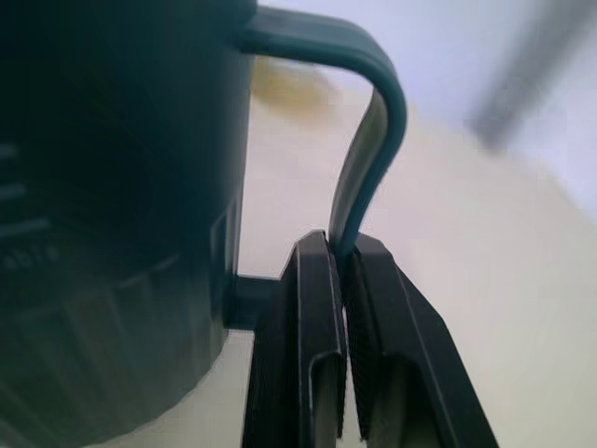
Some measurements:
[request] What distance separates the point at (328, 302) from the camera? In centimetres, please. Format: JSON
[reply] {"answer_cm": 6.5}
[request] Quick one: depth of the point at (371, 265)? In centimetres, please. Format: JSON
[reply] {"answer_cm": 7.2}
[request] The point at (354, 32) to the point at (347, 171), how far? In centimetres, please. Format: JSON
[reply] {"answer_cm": 2.6}
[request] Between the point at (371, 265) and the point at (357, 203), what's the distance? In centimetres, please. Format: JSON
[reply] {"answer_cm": 1.2}
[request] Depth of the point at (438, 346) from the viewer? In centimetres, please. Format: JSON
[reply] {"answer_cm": 6.2}
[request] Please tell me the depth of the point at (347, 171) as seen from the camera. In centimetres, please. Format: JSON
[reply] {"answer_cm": 7.7}
